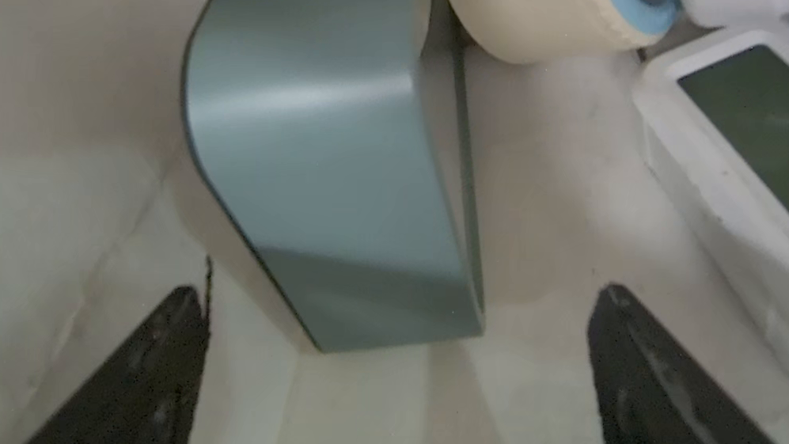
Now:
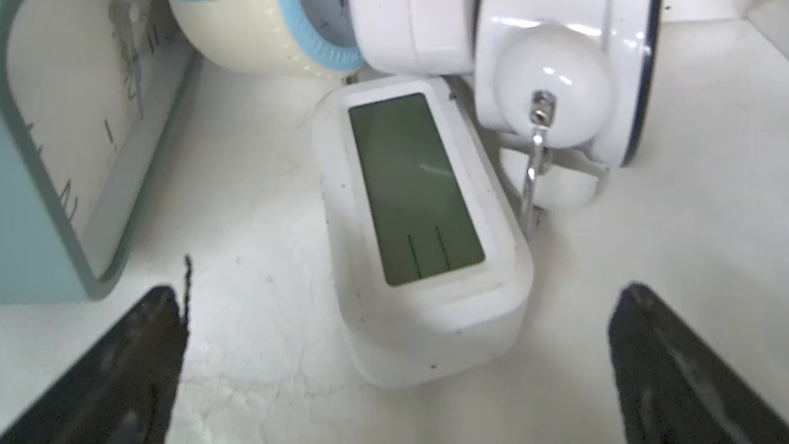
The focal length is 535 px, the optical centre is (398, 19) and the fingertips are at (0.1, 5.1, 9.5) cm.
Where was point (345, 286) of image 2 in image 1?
[787, 294]
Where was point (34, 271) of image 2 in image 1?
[429, 308]
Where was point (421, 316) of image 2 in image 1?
out of view
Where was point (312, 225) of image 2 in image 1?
[662, 223]
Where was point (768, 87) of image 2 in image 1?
out of view
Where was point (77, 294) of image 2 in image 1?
[468, 329]
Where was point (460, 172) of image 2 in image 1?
out of view
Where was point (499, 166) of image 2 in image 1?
out of view
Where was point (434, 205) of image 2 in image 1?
out of view
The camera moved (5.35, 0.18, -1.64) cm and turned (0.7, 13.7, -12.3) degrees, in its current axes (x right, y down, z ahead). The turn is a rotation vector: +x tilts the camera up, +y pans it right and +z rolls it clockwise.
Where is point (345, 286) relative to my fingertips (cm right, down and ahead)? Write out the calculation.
Same point in image 1: (787, 294)
Lens distortion: small
Corrected for the turn = (787, 294) rotated by (-0.7, -13.7, 12.3) degrees = (563, 326)
Parallax in x = 563 − 345 = 218 px
Pixels from centre = 563 − 398 = 165 px
Depth = (focal length × move right − pixels from centre × move ahead) ÷ parallax = (535 × 5.35 − 165 × (-1.64)) ÷ 218 = (2862.25 − (-270.6)) ÷ 218 = 3132.85 ÷ 218 = 14.4 cm
Right of the camera ≈ -1.4 cm
Down from the camera ≈ 6.7 cm
Offset = (right, down, depth) − fingertips = (-1.4, 6.7, 14.4) − (0.1, 5.1, 9.5) = (-1.5, 1.6, 4.9) cm
Between the fingers? no
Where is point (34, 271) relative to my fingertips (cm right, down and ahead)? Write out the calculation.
Same point in image 1: (429, 308)
Lens distortion: small
Corrected for the turn = (429, 308) rotated by (-0.7, -13.7, 12.3) degrees = (235, 311)
Parallax in x = 235 − 34 = 201 px
Pixels from centre = 235 − 398 = -163 px
Depth = (focal length × move right − pixels from centre × move ahead) ÷ parallax = (535 × 5.35 − (-163) × (-1.64)) ÷ 201 = (2862.25 − 267.32) ÷ 201 = 2594.93 ÷ 201 = 12.9 cm
Right of the camera ≈ -8.8 cm
Down from the camera ≈ 5.7 cm
Offset = (right, down, depth) − fingertips = (-8.8, 5.7, 12.9) − (0.1, 5.1, 9.5) = (-8.9, 0.6, 3.4) cm
Between the fingers? no
